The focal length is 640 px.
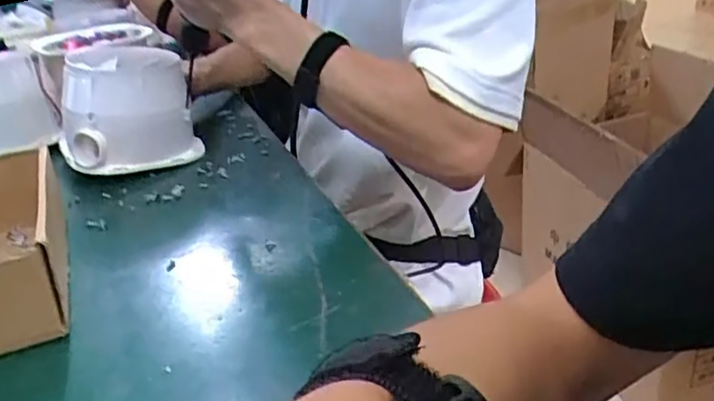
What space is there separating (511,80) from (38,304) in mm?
381

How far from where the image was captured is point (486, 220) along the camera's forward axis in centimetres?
82.4

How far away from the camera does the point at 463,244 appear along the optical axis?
78.6 cm

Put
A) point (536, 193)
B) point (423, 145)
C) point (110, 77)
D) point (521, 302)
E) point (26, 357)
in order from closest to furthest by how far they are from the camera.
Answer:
1. point (521, 302)
2. point (26, 357)
3. point (423, 145)
4. point (110, 77)
5. point (536, 193)

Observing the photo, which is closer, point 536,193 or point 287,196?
point 287,196

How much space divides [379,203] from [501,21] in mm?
237

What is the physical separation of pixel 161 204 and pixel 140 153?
9.2 centimetres

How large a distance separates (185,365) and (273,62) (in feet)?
0.95

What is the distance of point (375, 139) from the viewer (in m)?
0.55

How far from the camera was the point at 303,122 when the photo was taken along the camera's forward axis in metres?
0.70

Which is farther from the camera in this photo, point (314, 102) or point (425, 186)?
point (425, 186)

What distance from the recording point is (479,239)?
0.81 m

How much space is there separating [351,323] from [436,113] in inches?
7.79

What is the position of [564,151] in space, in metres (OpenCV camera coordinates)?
(0.339, -0.080, 1.049)

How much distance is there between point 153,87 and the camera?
1.972ft

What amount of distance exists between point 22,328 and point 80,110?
0.28 metres

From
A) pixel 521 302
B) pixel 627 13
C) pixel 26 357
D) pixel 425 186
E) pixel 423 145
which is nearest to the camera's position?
pixel 521 302

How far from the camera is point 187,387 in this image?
1.224 feet

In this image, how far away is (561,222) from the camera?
1370 millimetres

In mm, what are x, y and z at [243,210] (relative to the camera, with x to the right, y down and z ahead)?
(-98, 9, 555)

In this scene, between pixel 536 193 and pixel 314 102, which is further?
pixel 536 193

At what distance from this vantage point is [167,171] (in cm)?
63.6

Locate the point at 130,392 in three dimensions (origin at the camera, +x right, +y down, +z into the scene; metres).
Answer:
(-0.130, 0.110, 0.369)
